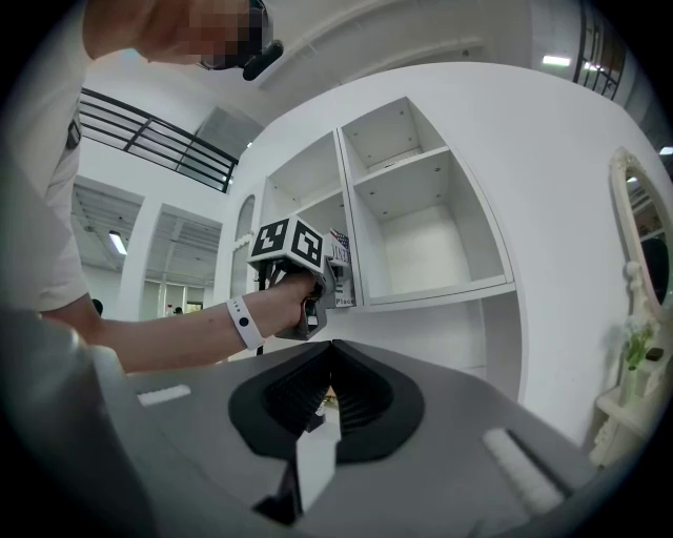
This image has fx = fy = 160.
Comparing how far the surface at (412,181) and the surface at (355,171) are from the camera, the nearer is the surface at (412,181).
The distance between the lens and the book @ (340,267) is 11 inches.
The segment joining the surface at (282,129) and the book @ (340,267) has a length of 75 inches.
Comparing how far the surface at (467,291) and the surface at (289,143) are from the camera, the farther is the surface at (289,143).
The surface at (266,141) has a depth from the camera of 60 inches.
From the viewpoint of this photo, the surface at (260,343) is 6 inches away.
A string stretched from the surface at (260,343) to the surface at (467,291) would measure 12 inches.
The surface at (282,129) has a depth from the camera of 54 inches.
